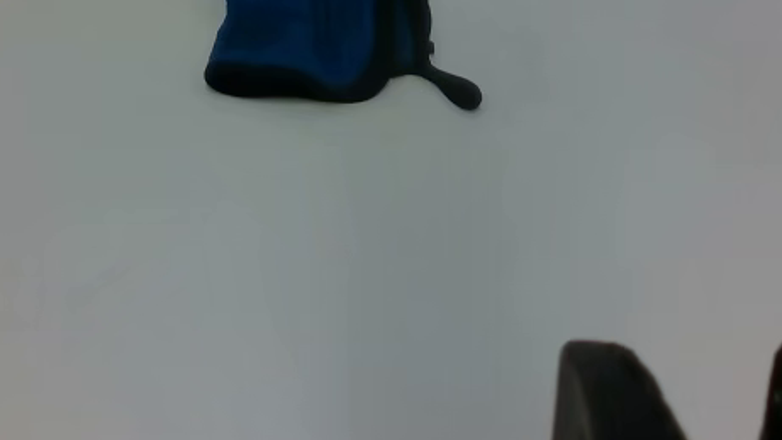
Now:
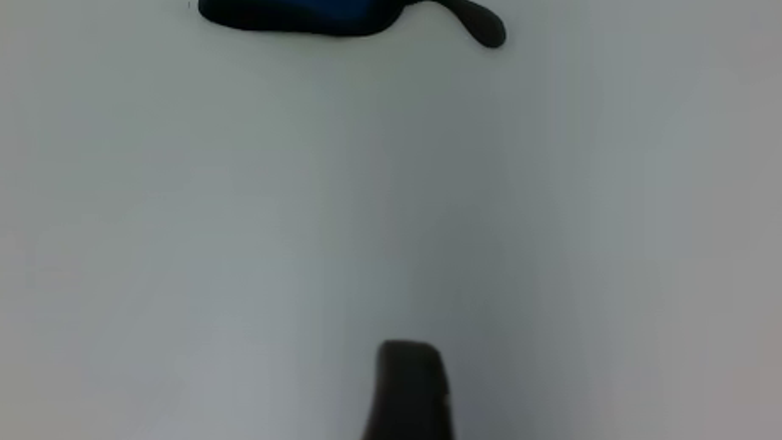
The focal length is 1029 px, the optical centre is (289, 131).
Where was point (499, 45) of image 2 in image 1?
[475, 107]
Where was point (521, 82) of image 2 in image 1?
[497, 139]
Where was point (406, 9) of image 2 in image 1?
[390, 81]
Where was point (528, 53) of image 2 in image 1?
[502, 115]
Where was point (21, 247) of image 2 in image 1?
[28, 275]
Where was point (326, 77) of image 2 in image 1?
[319, 134]
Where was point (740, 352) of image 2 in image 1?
[728, 371]
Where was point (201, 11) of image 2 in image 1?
[207, 80]
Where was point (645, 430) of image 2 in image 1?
out of view
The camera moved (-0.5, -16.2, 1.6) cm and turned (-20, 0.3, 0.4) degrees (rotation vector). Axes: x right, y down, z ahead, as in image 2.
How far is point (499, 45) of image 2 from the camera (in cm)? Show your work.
Match in image 1: (475, 107)
Lens distortion: small
With the camera's turn undone = (475, 107) rotated by (20, -0.3, -0.4) degrees = (481, -272)
Shift in y = -272 - 45 = -317 px
Pixels from centre = -272 - 131 = -403 px
Depth = (focal length * move down - pixels from centre * move ahead) / shift = (1029 * (-16.2) - (-403) * 1.6) / (-317) = (-16669.8 - (-644.8)) / (-317) = -16025 / (-317) = 50.6 cm
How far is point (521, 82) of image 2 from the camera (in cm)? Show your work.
Match in image 1: (497, 139)
Lens distortion: small
With the camera's turn undone = (497, 139) rotated by (20, -0.3, -0.4) degrees = (503, -236)
Shift in y = -236 - 82 = -318 px
Pixels from centre = -236 - 131 = -367 px
Depth = (focal length * move down - pixels from centre * move ahead) / shift = (1029 * (-16.2) - (-367) * 1.6) / (-318) = (-16669.8 - (-587.2)) / (-318) = -16082.6 / (-318) = 50.6 cm
